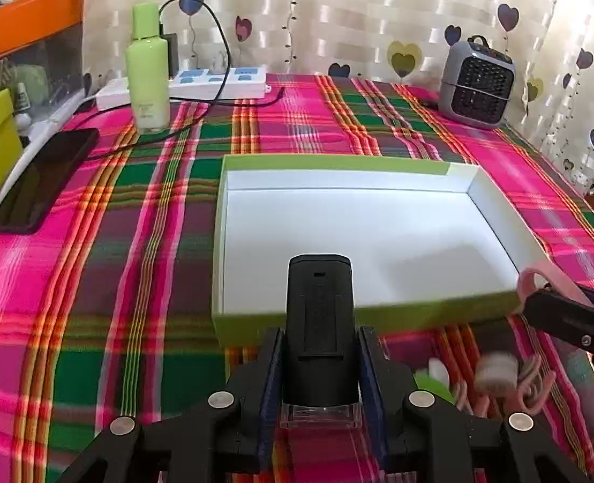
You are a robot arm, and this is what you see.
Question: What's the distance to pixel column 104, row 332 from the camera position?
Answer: Approximately 6.9 in.

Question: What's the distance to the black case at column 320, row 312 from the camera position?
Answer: Approximately 4.5 in.

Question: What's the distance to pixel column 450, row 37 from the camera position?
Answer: Approximately 19.6 in.

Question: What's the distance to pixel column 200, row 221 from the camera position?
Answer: Approximately 9.7 in.

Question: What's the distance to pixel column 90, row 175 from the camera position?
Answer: Approximately 11.0 in.

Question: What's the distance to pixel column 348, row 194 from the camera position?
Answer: Approximately 11.1 in.

